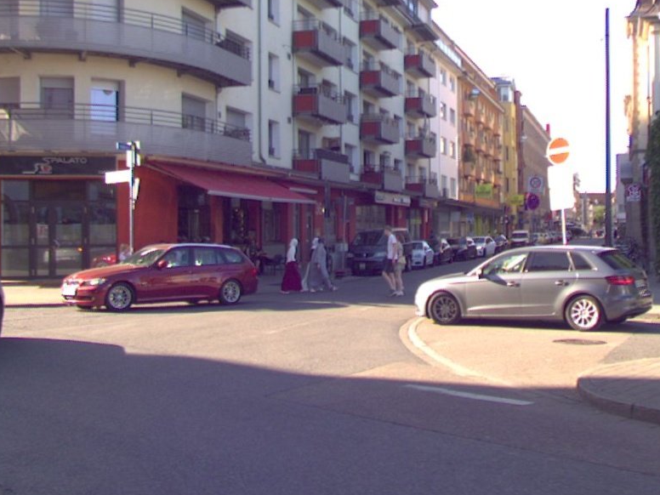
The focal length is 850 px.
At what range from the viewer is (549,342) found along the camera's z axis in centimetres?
1196

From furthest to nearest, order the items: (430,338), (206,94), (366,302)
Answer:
(206,94) > (366,302) > (430,338)

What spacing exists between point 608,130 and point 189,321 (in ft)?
84.0

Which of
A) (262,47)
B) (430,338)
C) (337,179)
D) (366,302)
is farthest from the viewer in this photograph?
(337,179)

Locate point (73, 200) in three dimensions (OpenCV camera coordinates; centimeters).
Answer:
(-777, -140, 2621)

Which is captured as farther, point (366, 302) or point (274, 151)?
point (274, 151)

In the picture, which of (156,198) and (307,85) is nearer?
(156,198)

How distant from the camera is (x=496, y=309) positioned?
14.6 metres

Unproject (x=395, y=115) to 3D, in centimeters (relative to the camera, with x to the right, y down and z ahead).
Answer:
(430, -833, 5463)

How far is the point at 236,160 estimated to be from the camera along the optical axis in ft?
96.0

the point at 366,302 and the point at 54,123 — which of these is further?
the point at 54,123

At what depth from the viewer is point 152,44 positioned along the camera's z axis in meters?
25.5

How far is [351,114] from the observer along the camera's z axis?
47101 millimetres

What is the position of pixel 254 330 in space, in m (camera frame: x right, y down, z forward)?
(-1.18, 1.27, 13.60)

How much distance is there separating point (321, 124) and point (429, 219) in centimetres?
2451

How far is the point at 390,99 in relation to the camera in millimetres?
53655

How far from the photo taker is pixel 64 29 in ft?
79.5

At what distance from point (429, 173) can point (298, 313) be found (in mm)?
49829

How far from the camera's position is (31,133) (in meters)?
24.2

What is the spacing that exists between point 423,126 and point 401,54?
7.34 metres

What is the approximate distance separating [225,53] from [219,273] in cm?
1142

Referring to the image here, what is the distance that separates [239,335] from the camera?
41.9ft

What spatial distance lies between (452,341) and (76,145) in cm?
1556
